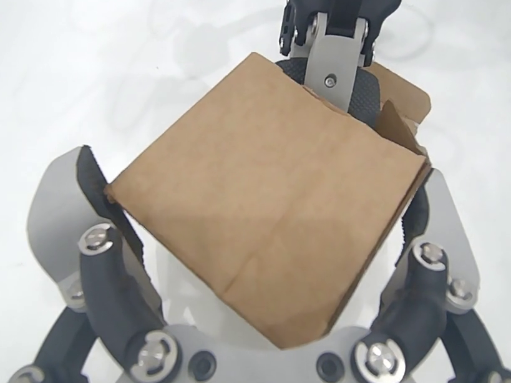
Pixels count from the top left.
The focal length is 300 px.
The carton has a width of 3.2 in.
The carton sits 3.7 in from the camera.
